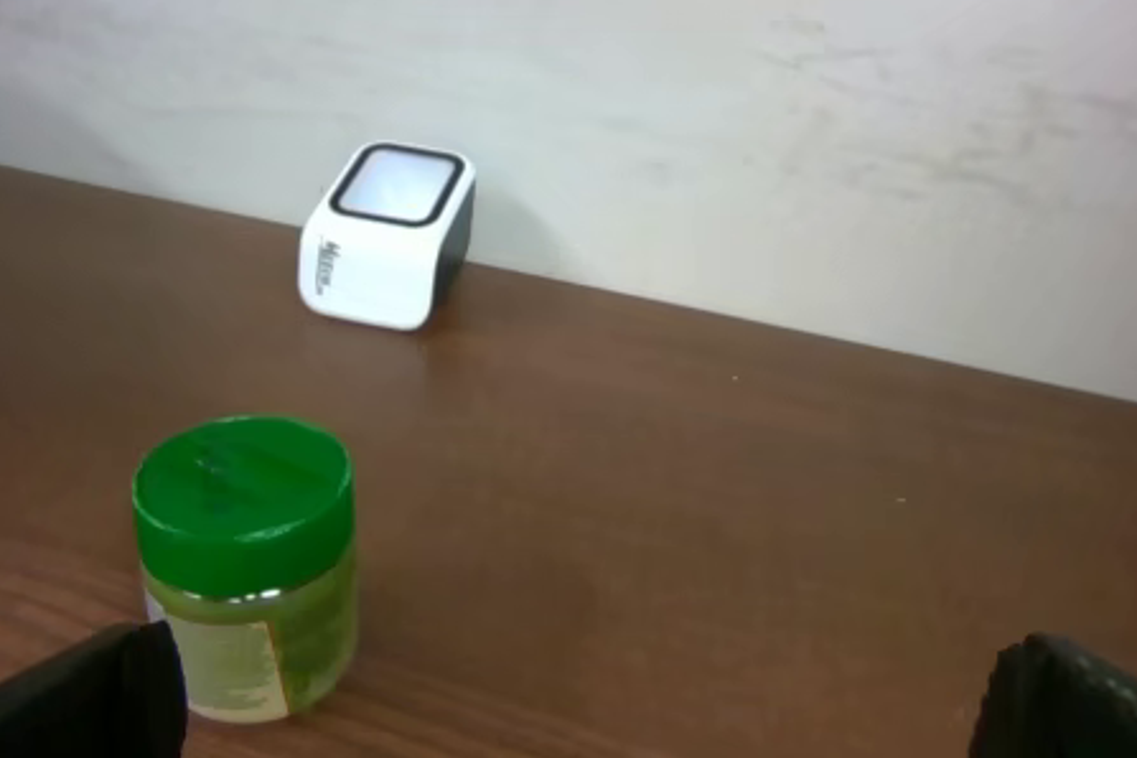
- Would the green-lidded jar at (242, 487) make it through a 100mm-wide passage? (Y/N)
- Y
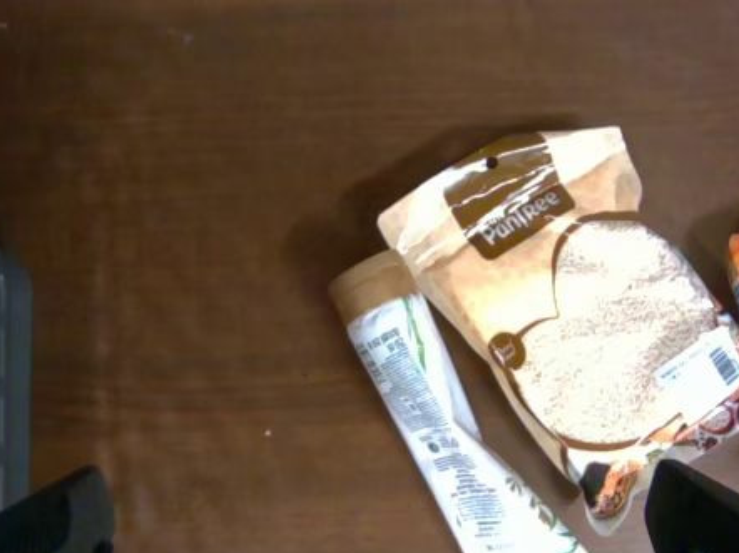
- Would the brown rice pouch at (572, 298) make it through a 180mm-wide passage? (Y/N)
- Y
